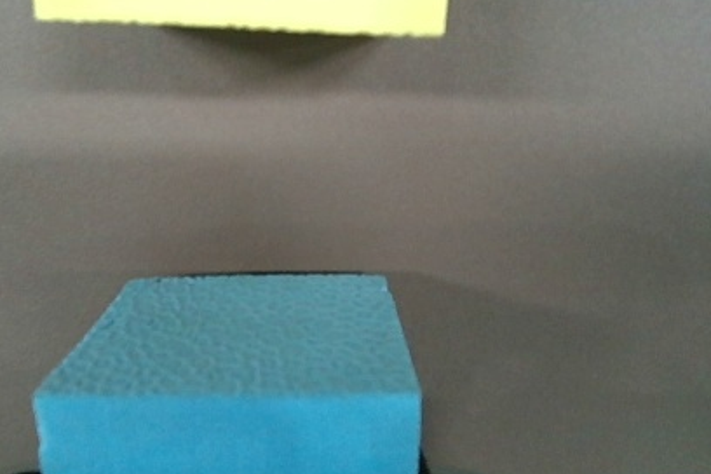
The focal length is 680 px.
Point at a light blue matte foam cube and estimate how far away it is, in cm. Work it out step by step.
Position in the image: (248, 394)
Edges: (33, 399), (419, 399)
Apparent size = 419 - 33 = 386 px
Actual size ≈ 6.1 cm
Depth = focal length * actual size / apparent size = 680 * 6.1 / 386 = 10.7 cm
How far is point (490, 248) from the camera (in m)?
0.160
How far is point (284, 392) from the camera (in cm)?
10.6
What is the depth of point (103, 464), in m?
0.108
